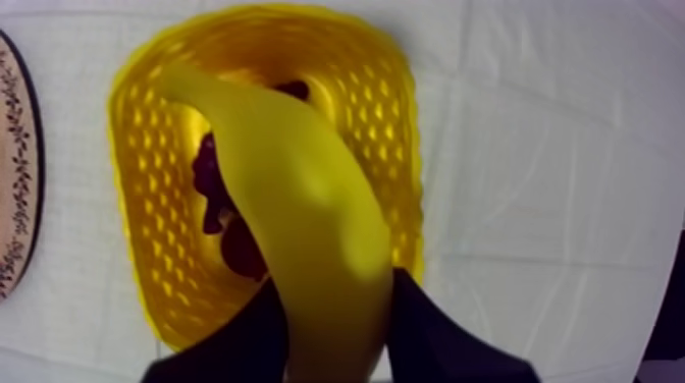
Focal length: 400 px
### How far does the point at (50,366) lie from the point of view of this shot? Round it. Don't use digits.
twenty-nine centimetres

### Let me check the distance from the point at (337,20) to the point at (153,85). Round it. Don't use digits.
twelve centimetres

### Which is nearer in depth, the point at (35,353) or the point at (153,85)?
the point at (153,85)

